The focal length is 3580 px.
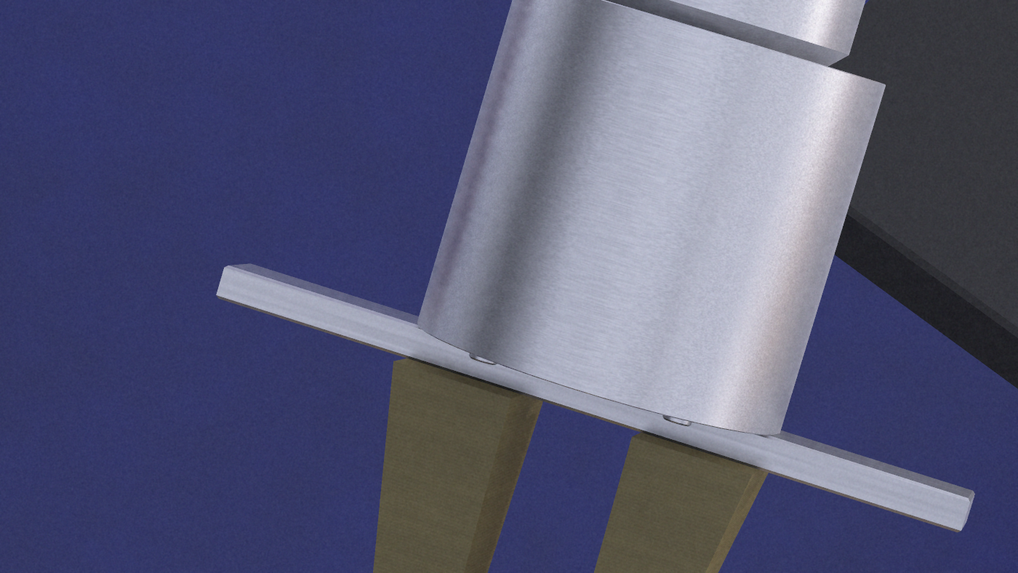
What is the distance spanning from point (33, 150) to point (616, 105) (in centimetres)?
165.7

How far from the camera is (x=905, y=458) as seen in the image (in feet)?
7.01

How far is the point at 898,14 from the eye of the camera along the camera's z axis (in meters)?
1.21

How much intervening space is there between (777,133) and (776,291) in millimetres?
27

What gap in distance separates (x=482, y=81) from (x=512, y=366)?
1.68 meters

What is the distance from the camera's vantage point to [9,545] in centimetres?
206.6

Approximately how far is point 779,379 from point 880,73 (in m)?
0.61

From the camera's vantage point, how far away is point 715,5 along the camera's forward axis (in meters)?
0.58

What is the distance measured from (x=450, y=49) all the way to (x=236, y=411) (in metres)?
0.29

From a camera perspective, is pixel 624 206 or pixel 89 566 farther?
pixel 89 566

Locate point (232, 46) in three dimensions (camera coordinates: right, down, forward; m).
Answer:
(-0.174, -0.151, 2.255)

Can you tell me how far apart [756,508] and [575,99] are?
5.069 feet

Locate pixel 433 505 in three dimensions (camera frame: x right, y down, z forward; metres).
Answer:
(-0.013, 0.037, 0.602)

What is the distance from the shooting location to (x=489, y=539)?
2.033 feet

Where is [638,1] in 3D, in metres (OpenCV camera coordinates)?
(0.021, -0.047, 0.586)

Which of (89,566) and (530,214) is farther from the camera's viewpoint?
(89,566)

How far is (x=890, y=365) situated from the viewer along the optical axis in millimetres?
2168

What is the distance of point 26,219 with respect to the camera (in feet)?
7.15

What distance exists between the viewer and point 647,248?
0.58 metres

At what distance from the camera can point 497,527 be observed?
0.62 meters
